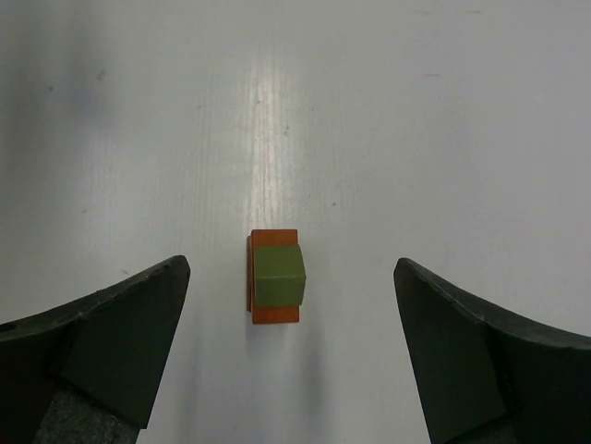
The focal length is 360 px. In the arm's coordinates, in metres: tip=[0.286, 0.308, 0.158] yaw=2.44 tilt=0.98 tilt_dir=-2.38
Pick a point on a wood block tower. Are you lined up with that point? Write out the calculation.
Wood block tower: pixel (276, 288)
Spot straight below the gripper: (276, 262)
Gap right in the image ≈ 0.001 m
Gap up in the image ≈ -0.015 m
Image right, in the arm's axes = (cos(yaw), sin(yaw)) = (cos(2.44), sin(2.44)) = (-0.764, 0.645)
Image up, in the arm's axes = (-sin(yaw), cos(yaw)) = (-0.645, -0.764)
Move = gap right · image right + gap up · image up = 0.001 · (-0.764, 0.645) + (-0.015) · (-0.645, -0.764) = (0.009, 0.012) m
Target = tip + move = (0.286, 0.308) + (0.009, 0.012) = (0.295, 0.320) m
Distance to move = √(0.009² + 0.012²) = 0.015 m
Lined up (within 0.02 m)? 0.015 < 0.02, so yes
